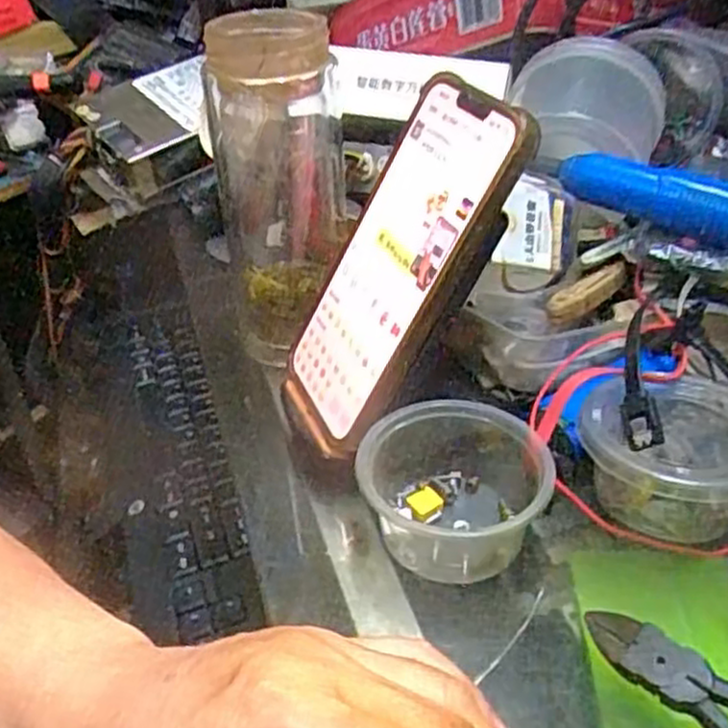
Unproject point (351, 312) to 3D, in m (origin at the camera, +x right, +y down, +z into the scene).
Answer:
(-0.006, -0.024, 0.363)

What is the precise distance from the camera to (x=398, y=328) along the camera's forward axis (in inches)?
12.81

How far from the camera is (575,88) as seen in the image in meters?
0.415

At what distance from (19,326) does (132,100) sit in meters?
0.239

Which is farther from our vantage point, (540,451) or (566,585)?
(566,585)

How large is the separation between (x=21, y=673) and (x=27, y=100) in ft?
1.946

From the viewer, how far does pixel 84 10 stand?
0.870 meters

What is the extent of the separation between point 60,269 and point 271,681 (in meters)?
0.546

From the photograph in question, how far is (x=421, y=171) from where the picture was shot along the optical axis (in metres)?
0.337

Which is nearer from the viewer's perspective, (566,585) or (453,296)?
(453,296)

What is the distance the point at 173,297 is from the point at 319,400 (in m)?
0.316

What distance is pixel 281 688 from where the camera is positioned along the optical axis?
200 mm

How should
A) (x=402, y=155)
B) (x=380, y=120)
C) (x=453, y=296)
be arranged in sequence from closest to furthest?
(x=453, y=296) < (x=402, y=155) < (x=380, y=120)

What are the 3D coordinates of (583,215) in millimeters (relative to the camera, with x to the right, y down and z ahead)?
(117, -79, 411)

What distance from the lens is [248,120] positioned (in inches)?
14.25

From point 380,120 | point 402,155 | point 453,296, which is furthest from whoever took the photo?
point 380,120

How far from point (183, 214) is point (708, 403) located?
401 millimetres

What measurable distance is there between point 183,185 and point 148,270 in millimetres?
92

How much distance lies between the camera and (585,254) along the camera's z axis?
15.26 inches

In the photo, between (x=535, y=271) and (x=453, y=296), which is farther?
(x=535, y=271)

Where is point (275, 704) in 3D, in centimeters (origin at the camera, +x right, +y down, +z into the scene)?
(-2.3, 8.7, 19.6)

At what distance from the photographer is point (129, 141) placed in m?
0.573

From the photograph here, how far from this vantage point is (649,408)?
310mm
